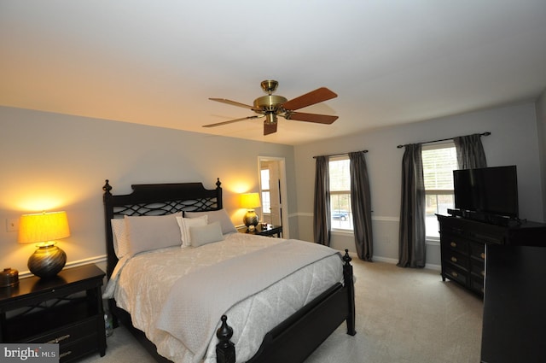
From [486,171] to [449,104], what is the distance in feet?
3.11

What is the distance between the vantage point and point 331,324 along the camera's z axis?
7.43ft

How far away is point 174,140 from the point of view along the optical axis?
3730 millimetres

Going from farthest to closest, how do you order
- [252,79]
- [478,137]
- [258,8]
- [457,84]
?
[478,137]
[457,84]
[252,79]
[258,8]

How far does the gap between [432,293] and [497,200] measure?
4.58 feet

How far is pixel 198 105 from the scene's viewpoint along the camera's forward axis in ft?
8.96

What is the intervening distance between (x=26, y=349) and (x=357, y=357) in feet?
9.05

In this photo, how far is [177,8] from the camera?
50.4 inches

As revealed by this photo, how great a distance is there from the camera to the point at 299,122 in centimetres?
365

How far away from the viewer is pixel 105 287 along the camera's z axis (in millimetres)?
2920

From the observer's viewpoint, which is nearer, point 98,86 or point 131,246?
point 98,86

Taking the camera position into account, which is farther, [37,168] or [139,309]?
[37,168]

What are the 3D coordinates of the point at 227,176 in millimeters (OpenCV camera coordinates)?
(-803, -90, 4406)

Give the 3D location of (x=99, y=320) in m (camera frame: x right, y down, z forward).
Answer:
(-1.65, 1.32, 2.38)

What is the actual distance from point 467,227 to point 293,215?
3.27m

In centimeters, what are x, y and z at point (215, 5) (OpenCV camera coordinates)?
(-29, -89, 127)

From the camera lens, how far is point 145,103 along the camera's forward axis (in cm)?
262

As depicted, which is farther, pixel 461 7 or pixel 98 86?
pixel 98 86

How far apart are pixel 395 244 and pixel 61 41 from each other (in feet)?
16.3

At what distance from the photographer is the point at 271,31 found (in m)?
1.50

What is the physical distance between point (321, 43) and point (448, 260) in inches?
138

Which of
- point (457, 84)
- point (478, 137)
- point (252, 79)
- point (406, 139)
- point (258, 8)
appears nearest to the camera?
point (258, 8)

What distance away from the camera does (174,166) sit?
3.71 metres
